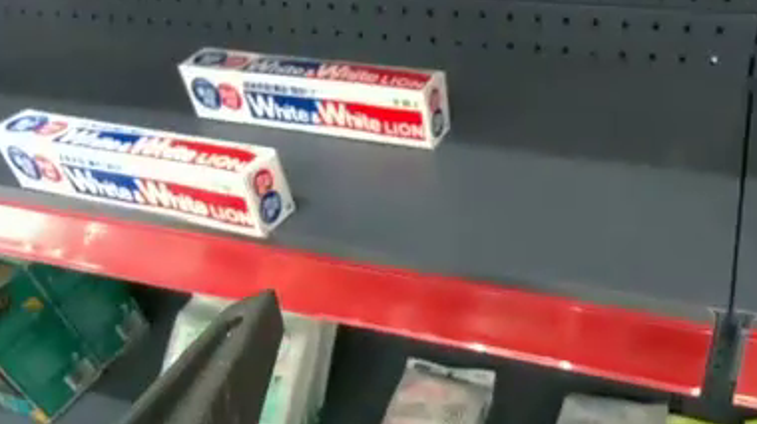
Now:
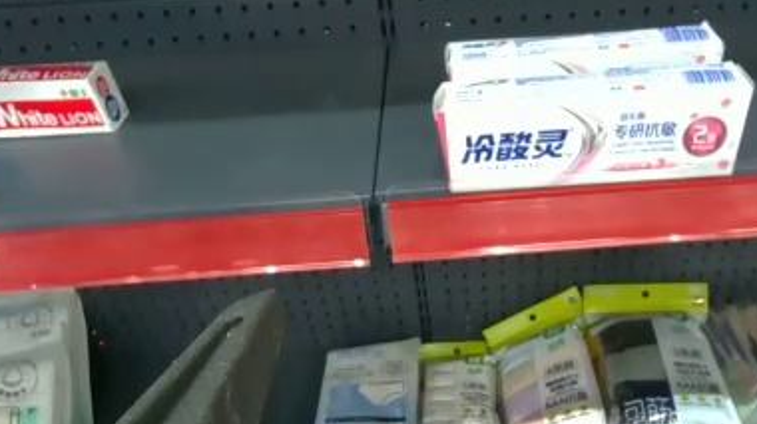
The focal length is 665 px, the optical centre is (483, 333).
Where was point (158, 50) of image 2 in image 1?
[489, 55]
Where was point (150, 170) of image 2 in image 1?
[464, 209]
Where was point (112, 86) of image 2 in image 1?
[443, 99]
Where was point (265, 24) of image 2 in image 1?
[612, 44]
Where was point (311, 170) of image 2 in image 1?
[650, 254]
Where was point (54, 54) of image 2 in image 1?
[388, 44]
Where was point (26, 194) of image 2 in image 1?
[337, 210]
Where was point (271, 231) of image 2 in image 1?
[589, 326]
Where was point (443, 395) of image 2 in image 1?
out of view
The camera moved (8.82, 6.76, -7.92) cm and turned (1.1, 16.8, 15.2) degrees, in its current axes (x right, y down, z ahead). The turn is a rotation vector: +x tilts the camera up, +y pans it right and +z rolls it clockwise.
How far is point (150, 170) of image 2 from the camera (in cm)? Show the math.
Match in image 1: (464, 209)
Lens distortion: small
Without the rotation = (464, 209) rotated by (-1.1, -16.8, -15.2) degrees = (231, 252)
Parallax in y = 252 - 170 = 82 px
Pixels from centre = 252 - 333 = -81 px
Depth = (focal length · move down - pixels from centre · move ahead) / parallax = (665 · 6.76 - (-81) · (-7.92)) / 82 = (4495.4 - 641.52) / 82 = 3853.88 / 82 = 47.0 cm
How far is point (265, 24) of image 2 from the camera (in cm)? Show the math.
Match in image 1: (612, 44)
Lens distortion: small
Without the rotation = (612, 44) rotated by (-1.1, -16.8, -15.2) degrees = (339, 60)
Parallax in x = 339 - 265 = 74 px
Pixels from centre = 339 - 483 = -144 px
Depth = (focal length · move right - pixels from centre · move ahead) / parallax = (665 · 8.82 - (-144) · (-7.92)) / 74 = (5865.3 - 1140.48) / 74 = 4724.82 / 74 = 63.8 cm
